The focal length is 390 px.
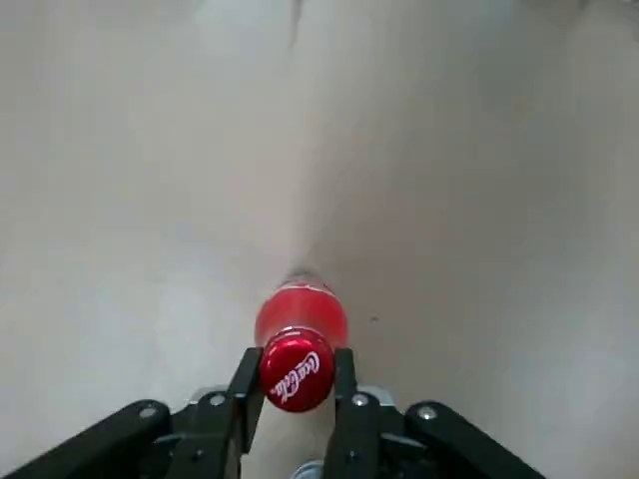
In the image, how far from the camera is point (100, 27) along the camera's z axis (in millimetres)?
321

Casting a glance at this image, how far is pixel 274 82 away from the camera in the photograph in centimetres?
32.2

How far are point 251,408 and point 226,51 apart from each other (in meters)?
0.297

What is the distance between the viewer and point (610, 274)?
326 millimetres

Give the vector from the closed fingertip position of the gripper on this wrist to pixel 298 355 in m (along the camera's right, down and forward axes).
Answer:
(0.000, -0.011, -0.017)

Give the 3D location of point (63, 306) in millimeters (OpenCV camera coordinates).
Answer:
(-216, 52, 321)

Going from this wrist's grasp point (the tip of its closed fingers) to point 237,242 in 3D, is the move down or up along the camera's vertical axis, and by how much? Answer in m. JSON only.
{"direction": "up", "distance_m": 0.052}

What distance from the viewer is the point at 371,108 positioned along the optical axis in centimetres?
32.3

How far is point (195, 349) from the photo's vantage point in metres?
0.322

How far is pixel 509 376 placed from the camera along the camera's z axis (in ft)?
1.066

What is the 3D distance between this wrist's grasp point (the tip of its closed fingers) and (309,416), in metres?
0.192

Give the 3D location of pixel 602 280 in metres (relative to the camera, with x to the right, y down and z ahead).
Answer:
(0.239, 0.030, 0.326)

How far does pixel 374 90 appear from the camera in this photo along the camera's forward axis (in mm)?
323

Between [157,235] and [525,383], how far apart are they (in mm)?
334

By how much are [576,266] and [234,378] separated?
12.47 inches

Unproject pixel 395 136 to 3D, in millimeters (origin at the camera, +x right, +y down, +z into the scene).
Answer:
(62, -91, 323)

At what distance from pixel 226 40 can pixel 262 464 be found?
1.172ft

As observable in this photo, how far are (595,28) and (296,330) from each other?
369mm

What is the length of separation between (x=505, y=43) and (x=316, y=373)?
0.325 meters

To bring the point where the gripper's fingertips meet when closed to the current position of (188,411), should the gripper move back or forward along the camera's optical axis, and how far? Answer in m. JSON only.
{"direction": "back", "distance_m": 0.045}

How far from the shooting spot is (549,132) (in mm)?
324

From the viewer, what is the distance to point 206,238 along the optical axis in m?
0.322
